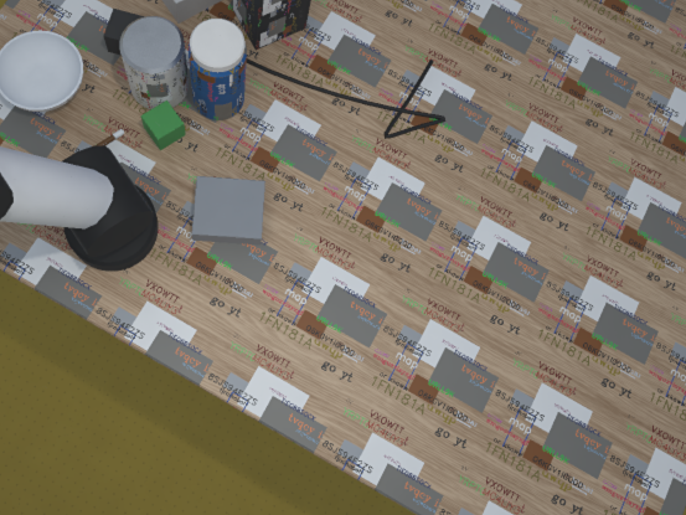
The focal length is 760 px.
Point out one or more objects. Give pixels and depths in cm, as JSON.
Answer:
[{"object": "bowl", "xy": [39, 71], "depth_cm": 93.4}]

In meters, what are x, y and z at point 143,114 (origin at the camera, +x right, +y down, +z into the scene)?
(-0.242, -0.173, 0.905)

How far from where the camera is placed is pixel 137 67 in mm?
844

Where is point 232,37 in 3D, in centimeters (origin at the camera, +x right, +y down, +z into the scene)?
(-12.2, -24.3, 82.8)

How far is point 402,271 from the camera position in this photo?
3.110ft

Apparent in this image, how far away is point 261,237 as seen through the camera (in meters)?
0.90

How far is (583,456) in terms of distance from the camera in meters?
0.93

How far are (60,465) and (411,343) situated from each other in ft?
3.64

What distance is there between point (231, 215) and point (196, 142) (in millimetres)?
118

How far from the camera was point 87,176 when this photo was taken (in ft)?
2.37

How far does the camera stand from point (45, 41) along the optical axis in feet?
3.04

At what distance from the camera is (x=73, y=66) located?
0.93 meters

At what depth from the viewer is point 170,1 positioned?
3.120 ft
